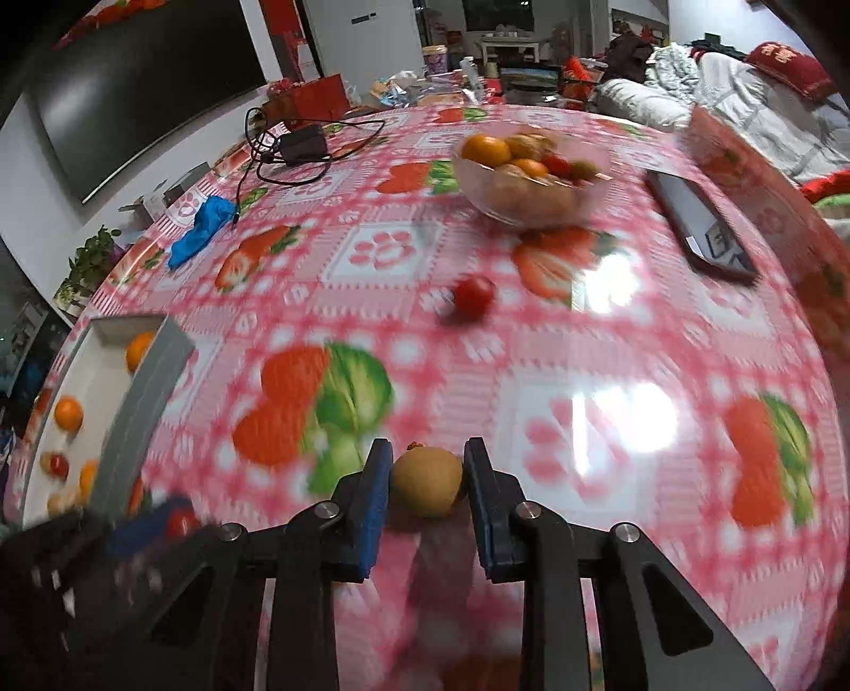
Q: A person facing toward the camera: which side of the dark phone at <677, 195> is the red fruit at <473, 293> on for them, left or right?
A: right
Q: If a cord tied at the lens exactly reached the yellow-brown round fruit at <426, 476>, would it be too short for the red fruit at <473, 293>?
A: yes
Q: If the robot grabbed at the view's centre and missed the dark phone, which way should the next attempt move, left or right?
A: right
Q: With a depth crop keeping only points farther than some threshold, which of the yellow-brown round fruit at <426, 476> or the dark phone could be kept while the other is removed?
A: the dark phone
Q: Where would you grab the blue cloth at <217, 209>, its right or left side, to pull it out toward the nearest side edge of the image?
A: left
